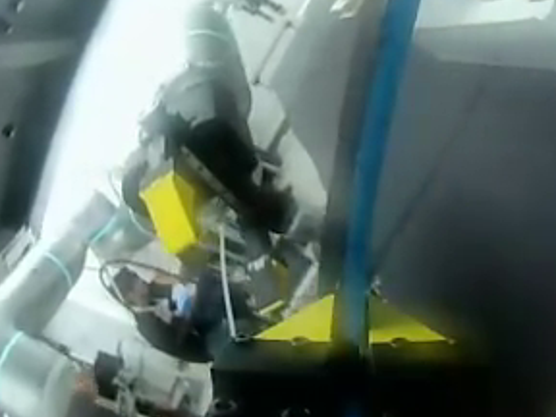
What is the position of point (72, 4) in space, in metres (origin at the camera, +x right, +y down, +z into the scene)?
(-2.398, -2.090, 3.709)

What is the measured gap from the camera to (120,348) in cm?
455.5

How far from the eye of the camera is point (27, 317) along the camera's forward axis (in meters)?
0.46

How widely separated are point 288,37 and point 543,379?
444.2cm

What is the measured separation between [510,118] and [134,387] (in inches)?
196.82

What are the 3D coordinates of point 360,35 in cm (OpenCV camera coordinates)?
(25.7, -56.3, 122.9)

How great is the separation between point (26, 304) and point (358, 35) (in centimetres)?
121.3

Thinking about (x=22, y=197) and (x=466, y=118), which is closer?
(x=466, y=118)

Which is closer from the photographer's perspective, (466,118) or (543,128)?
(543,128)

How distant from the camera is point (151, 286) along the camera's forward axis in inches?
97.32

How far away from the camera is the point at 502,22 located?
370mm

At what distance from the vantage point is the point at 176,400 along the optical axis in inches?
180.69

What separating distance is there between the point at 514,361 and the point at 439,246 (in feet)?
0.69

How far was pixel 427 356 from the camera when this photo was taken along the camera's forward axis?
0.260 feet

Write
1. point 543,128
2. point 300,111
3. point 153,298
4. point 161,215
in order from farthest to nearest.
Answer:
point 153,298, point 300,111, point 543,128, point 161,215

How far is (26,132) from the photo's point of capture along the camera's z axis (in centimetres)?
412.3

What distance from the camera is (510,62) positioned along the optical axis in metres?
0.47

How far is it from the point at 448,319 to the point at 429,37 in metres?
0.43

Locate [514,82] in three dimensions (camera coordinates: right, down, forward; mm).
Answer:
(314, -165, 461)

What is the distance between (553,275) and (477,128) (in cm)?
26.3

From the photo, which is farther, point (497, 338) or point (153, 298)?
point (153, 298)

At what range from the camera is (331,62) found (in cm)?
141.9

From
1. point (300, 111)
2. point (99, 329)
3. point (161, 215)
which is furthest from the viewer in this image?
point (99, 329)
